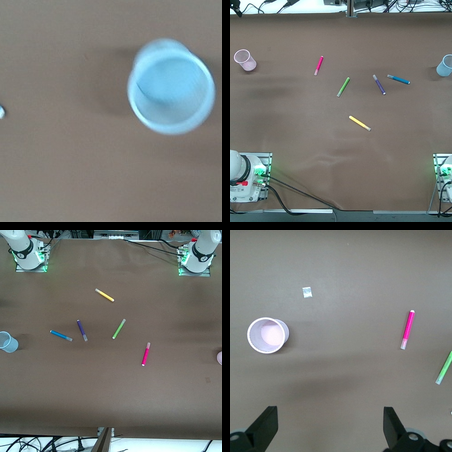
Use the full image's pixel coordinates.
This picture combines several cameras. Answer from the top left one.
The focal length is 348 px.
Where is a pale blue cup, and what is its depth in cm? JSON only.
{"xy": [171, 85], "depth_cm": 45.9}
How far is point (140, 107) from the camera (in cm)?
39.9
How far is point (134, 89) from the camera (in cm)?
37.9
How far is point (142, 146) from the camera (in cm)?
50.6
